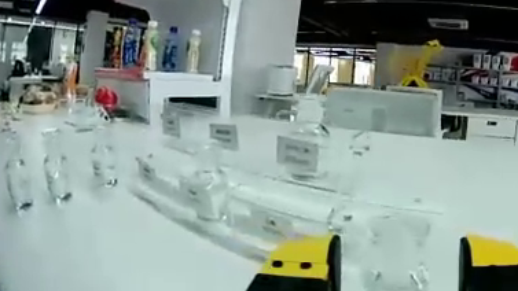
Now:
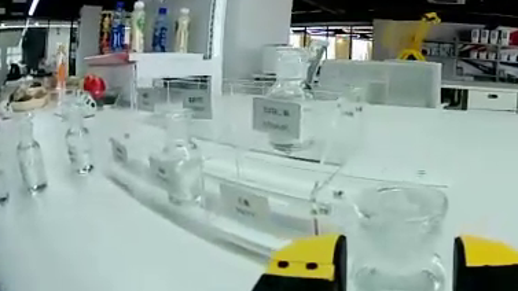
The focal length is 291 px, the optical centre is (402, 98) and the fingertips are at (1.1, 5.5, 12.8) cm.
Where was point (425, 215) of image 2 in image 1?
[424, 236]
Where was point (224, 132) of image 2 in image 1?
[248, 161]
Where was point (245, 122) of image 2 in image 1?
[269, 156]
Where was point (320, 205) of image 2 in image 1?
[335, 226]
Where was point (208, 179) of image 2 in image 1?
[234, 201]
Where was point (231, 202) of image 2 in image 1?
[258, 222]
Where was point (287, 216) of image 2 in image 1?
[308, 235]
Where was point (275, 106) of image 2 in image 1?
[297, 144]
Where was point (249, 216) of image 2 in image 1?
[273, 233]
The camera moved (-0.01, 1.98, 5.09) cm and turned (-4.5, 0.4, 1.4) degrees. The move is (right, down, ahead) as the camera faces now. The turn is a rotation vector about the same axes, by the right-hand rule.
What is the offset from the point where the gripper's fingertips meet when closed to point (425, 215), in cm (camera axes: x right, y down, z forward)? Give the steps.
Same point in image 1: (424, 236)
Lens distortion: too large to triangulate
Depth by eye ~ 10.4 cm
Right of the camera ~ 0.9 cm
Down from the camera ~ 4.4 cm
From the fingertips = (right, down, depth) - fingertips = (0.9, 4.4, 10.4) - (1.1, 5.5, 12.8) = (-0.2, -1.1, -2.4) cm
Between the fingers? maybe
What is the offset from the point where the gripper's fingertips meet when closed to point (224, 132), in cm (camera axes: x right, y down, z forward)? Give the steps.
Same point in image 1: (248, 161)
Lens distortion: too large to triangulate
Depth by eye ~ 23.2 cm
Right of the camera ~ -16.5 cm
Down from the camera ~ 3.1 cm
From the fingertips = (right, down, depth) - fingertips = (-16.5, 3.1, 23.2) - (1.1, 5.5, 12.8) = (-17.6, -2.4, 10.4) cm
Between the fingers? no
